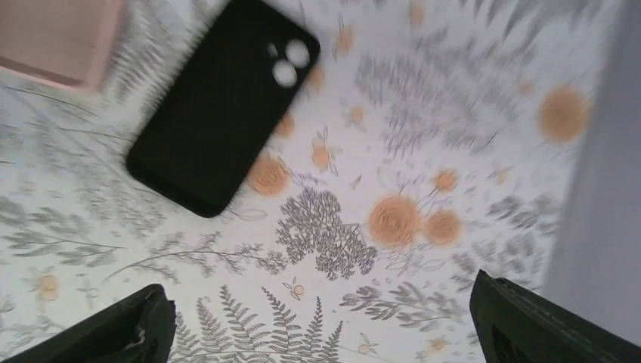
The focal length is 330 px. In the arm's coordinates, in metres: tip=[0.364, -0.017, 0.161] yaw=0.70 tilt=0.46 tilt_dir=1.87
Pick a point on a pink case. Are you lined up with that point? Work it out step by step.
Pink case: pixel (57, 32)
Going straight down, the gripper lands at: (292, 226)
Gap right in the picture ≈ -0.153 m
Gap up in the picture ≈ 0.133 m
Picture right, in the arm's axes = (cos(yaw), sin(yaw)) = (cos(0.70), sin(0.70)) = (0.765, 0.644)
Picture up, in the arm's axes = (-sin(yaw), cos(yaw)) = (-0.644, 0.765)
Move = gap right × picture right + gap up × picture up = -0.153 × (0.765, 0.644) + 0.133 × (-0.644, 0.765) = (-0.203, 0.003) m
Target = tip + move = (0.364, -0.017) + (-0.203, 0.003) = (0.161, -0.014) m
Length of the move = √((-0.203)² + 0.003²) = 0.203 m
Lined up (within 0.02 m)? 0.203 ≥ 0.02, so no
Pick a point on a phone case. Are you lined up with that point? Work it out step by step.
Phone case: pixel (199, 144)
Going straight down, the gripper lands at: (292, 226)
Gap right in the picture ≈ -0.065 m
Gap up in the picture ≈ 0.061 m
Picture right, in the arm's axes = (cos(yaw), sin(yaw)) = (cos(0.70), sin(0.70)) = (0.765, 0.644)
Picture up, in the arm's axes = (-sin(yaw), cos(yaw)) = (-0.644, 0.765)
Move = gap right × picture right + gap up × picture up = -0.065 × (0.765, 0.644) + 0.061 × (-0.644, 0.765) = (-0.089, 0.005) m
Target = tip + move = (0.364, -0.017) + (-0.089, 0.005) = (0.275, -0.012) m
Length of the move = √((-0.089)² + 0.005²) = 0.089 m
Lined up (within 0.02 m)? 0.089 ≥ 0.02, so no
